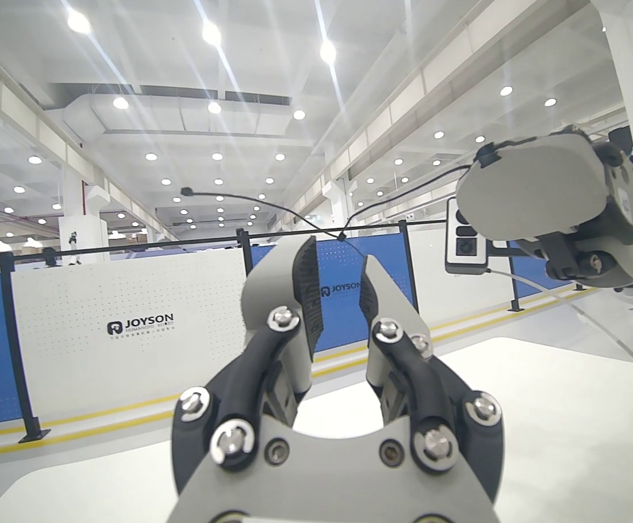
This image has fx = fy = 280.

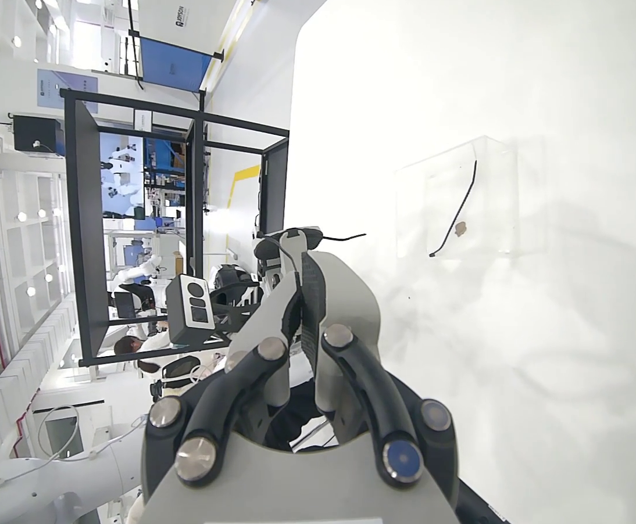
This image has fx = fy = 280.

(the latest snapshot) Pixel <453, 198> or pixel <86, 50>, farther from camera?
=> Pixel <86, 50>
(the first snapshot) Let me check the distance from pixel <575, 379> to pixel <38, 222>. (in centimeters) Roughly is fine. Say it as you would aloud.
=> Seven hundred seventy-two centimetres
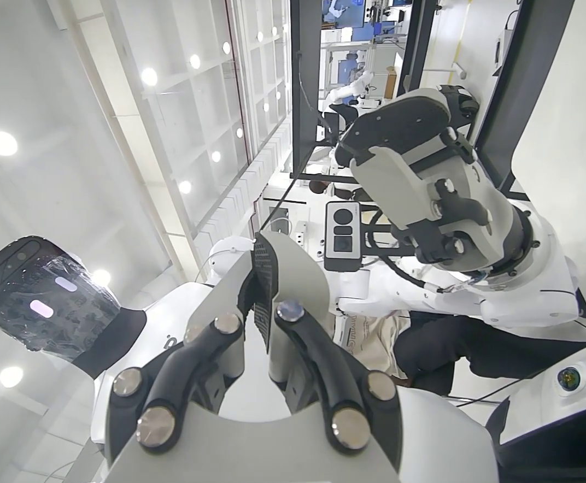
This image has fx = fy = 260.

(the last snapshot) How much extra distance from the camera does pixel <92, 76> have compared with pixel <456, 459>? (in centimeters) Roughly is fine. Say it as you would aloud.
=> One hundred sixty-seven centimetres
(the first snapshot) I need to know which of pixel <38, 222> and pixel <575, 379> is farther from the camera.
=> Pixel <38, 222>
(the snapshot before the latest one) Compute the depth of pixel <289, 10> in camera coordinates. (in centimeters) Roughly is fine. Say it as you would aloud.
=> One hundred sixty-three centimetres
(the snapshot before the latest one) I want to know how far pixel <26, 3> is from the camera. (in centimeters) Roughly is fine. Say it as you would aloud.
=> Two hundred fifty-nine centimetres
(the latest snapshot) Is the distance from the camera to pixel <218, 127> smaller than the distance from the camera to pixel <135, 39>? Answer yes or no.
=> No
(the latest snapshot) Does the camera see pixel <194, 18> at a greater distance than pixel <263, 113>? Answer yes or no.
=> No
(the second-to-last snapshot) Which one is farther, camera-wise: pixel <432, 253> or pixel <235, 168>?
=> Pixel <235, 168>
